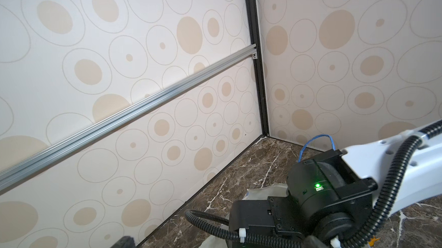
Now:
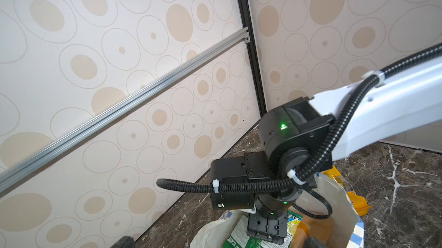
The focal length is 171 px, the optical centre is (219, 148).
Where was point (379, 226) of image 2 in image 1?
out of view
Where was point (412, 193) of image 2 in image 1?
[419, 226]
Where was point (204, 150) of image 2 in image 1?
[204, 163]
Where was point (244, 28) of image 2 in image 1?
[253, 45]
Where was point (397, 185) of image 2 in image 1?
[402, 216]
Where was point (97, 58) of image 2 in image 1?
[103, 64]
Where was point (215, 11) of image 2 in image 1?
[225, 26]
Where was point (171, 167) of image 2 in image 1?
[169, 179]
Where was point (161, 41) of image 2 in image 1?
[169, 51]
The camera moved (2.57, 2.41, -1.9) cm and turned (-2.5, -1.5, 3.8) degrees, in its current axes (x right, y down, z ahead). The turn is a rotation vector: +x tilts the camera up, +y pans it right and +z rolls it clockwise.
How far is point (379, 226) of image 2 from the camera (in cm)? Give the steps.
In image 1: out of view, so can't triangulate
Estimated depth: about 43.9 cm
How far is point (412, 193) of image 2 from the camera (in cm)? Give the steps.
In image 1: (419, 226)
Lens distortion: small, but non-square pixels can throw off triangulation
Estimated depth: about 46.5 cm
